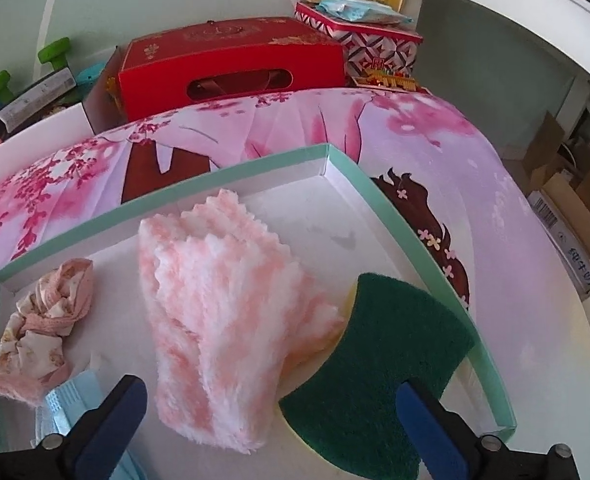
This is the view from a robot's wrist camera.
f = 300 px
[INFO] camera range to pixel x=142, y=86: 13 inches.
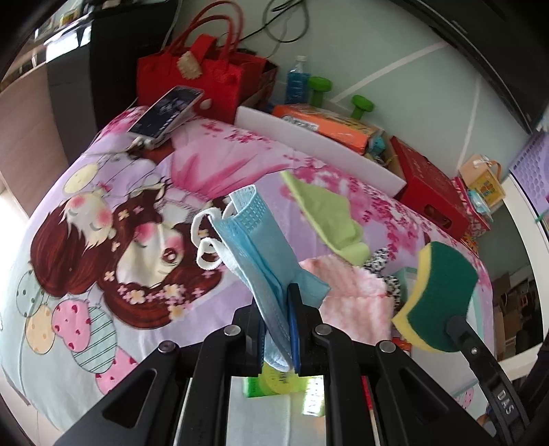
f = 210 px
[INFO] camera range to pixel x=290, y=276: 5 inches.
